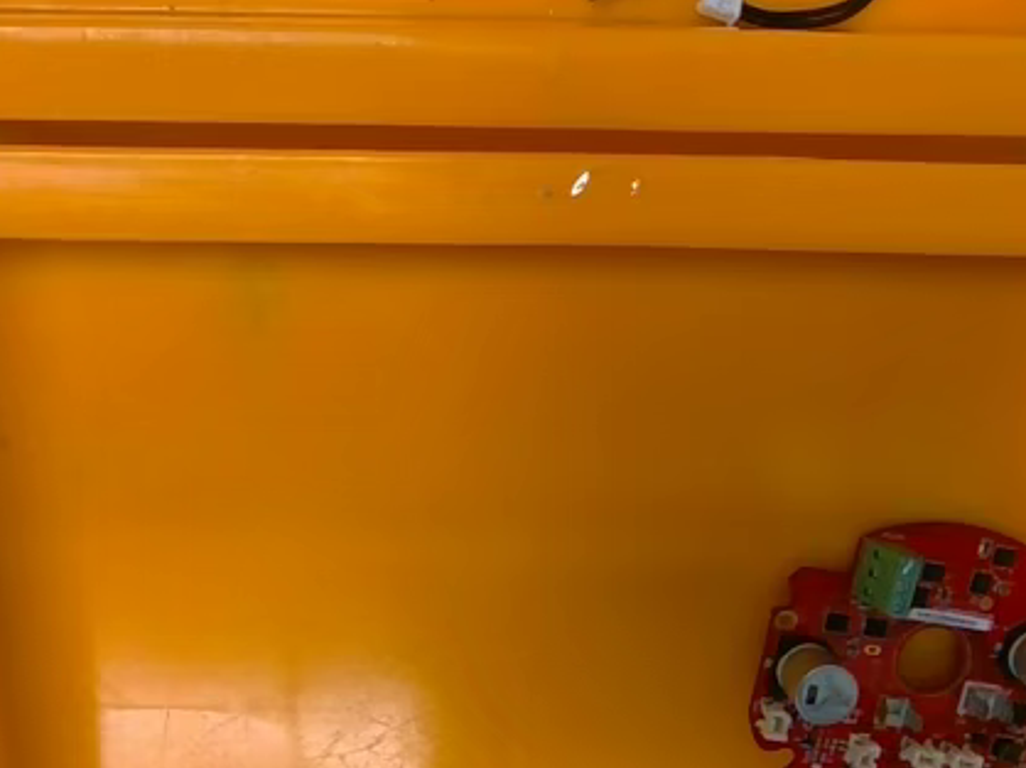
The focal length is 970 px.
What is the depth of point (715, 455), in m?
0.24
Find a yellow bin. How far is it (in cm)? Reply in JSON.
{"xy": [303, 364], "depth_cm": 23.2}
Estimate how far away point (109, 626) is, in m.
0.26
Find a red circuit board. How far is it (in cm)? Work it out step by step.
Location: (995, 592)
Endpoints: (757, 683), (1019, 683)
Apparent size = 1019 - 757 = 262 px
True size ~ 7.1 cm
Distance = focal length * true size / apparent size = 970 * 7.1 / 262 = 26.3 cm
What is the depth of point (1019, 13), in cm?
20.9
